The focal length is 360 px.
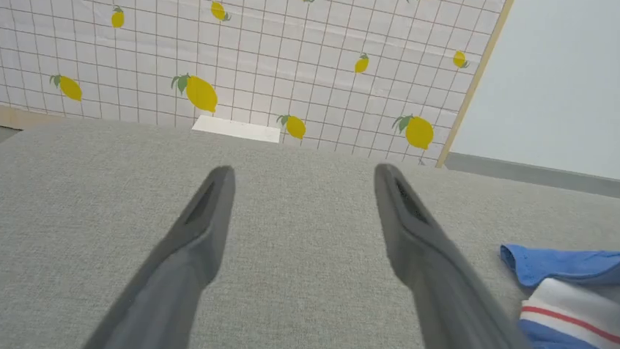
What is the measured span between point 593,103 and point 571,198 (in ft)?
2.816

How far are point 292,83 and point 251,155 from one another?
1.673 ft

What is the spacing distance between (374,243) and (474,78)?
0.715 meters

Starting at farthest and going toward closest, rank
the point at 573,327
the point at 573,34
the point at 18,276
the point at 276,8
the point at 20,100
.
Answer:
the point at 573,34, the point at 20,100, the point at 276,8, the point at 573,327, the point at 18,276

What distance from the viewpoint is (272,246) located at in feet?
0.936

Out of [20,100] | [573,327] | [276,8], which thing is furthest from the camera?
[20,100]

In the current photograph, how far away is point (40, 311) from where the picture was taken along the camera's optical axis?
20.9cm

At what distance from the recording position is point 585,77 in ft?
3.499

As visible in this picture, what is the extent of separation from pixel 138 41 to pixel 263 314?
78.0 cm

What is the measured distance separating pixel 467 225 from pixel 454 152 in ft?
2.919

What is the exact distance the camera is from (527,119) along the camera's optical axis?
1.132 m

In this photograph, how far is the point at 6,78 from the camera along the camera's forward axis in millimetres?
832

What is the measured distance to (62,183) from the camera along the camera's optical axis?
0.308 metres

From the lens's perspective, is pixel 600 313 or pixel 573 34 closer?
pixel 600 313

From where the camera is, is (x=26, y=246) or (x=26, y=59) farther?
(x=26, y=59)

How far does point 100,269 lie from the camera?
0.792 feet

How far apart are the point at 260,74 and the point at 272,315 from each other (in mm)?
704

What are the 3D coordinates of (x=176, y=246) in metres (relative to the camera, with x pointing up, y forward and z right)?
(-0.016, 0.080, -0.030)

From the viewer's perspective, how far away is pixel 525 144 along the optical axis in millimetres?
1179

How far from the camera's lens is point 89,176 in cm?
32.2

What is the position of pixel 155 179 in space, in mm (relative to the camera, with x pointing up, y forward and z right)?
(-4, 331, -145)

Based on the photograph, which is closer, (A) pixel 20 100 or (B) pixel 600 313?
(B) pixel 600 313

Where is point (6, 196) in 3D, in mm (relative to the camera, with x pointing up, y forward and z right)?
(-19, 283, -253)
